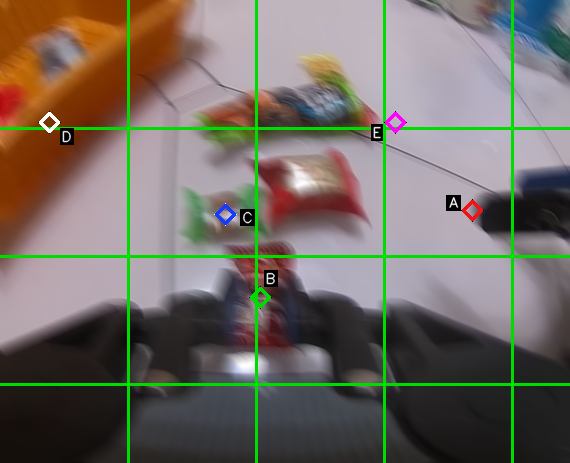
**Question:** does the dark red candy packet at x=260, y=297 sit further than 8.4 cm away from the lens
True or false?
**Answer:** true

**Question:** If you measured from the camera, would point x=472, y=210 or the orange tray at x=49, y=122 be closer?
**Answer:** the orange tray at x=49, y=122

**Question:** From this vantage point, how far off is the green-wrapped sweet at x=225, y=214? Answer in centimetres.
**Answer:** roughly 19.0 cm

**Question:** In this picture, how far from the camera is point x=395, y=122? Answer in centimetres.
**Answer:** roughly 26.9 cm

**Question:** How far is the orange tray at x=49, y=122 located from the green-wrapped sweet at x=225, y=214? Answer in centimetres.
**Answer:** roughly 12.4 cm

